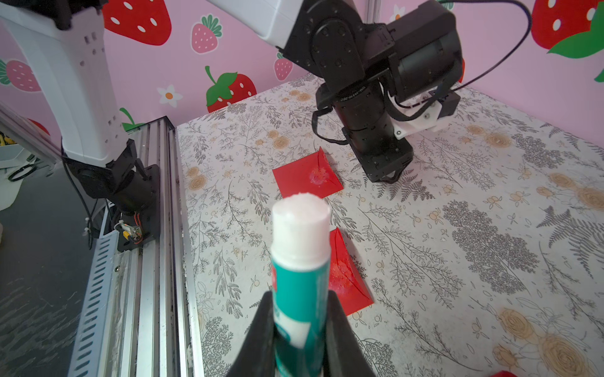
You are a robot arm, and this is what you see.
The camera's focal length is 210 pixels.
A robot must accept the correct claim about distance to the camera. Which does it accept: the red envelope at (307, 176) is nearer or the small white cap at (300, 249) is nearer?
the small white cap is nearer
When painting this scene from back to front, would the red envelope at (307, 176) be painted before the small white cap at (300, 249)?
yes
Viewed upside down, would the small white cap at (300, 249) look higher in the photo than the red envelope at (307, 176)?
yes
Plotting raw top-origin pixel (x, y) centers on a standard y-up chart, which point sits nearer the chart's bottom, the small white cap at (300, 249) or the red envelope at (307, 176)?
the red envelope
